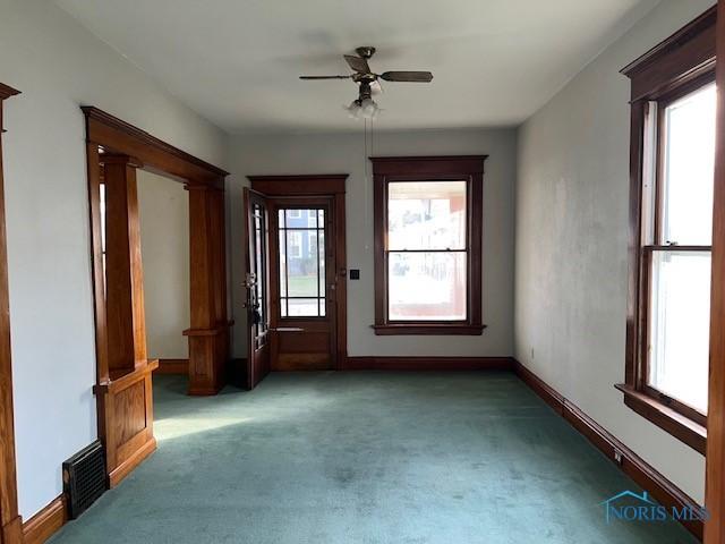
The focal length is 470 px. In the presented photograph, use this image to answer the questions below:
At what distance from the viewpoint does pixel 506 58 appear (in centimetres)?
332

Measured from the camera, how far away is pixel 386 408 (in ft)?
13.9

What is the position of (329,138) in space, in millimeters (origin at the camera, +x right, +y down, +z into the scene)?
(-388, -1546, 5512)

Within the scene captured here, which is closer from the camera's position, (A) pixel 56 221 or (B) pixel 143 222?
(A) pixel 56 221

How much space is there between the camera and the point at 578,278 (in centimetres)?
364

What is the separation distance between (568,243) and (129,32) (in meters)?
3.43

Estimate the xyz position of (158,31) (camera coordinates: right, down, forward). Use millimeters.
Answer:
(-1234, -1453, 2863)

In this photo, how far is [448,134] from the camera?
5414 millimetres

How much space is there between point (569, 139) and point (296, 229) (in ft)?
10.2

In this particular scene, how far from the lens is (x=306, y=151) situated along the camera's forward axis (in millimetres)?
5531

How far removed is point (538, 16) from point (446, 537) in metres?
2.86

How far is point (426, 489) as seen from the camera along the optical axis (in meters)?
2.81

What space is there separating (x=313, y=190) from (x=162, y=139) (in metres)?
1.99

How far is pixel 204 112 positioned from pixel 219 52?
1516mm

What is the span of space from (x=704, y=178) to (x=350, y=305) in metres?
3.84

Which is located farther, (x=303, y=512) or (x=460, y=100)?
(x=460, y=100)

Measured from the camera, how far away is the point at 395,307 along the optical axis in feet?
18.6

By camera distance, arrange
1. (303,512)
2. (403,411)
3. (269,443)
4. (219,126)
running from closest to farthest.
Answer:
(303,512)
(269,443)
(403,411)
(219,126)

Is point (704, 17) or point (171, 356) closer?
point (704, 17)

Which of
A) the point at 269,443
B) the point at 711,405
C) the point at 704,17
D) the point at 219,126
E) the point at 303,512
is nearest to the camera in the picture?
the point at 711,405

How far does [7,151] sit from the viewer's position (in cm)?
216

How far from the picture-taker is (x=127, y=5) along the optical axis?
8.38ft

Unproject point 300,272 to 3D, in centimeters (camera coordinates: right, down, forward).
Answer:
(-74, 1, 568)
